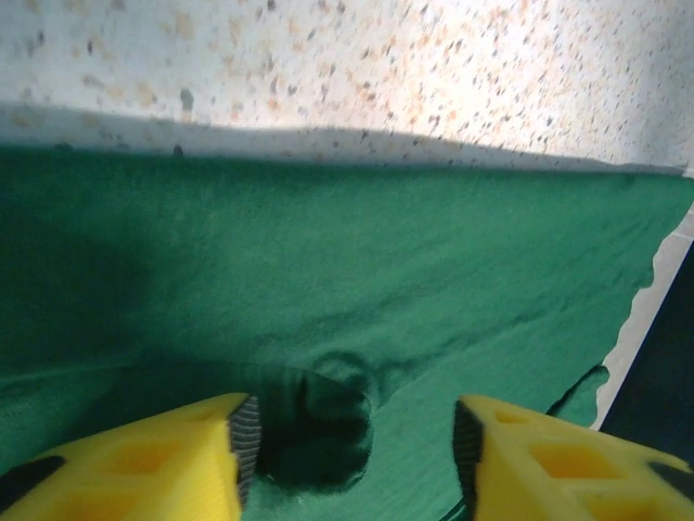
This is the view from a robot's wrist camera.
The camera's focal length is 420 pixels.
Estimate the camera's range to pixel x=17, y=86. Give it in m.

Around 0.074 m

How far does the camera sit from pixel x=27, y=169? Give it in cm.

Around 7.6 cm

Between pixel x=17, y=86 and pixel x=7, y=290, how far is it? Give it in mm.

Around 38 mm

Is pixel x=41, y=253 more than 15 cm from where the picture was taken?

Nope

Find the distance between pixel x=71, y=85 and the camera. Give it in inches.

Around 3.1 in

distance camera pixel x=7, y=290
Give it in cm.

Around 8.1 cm

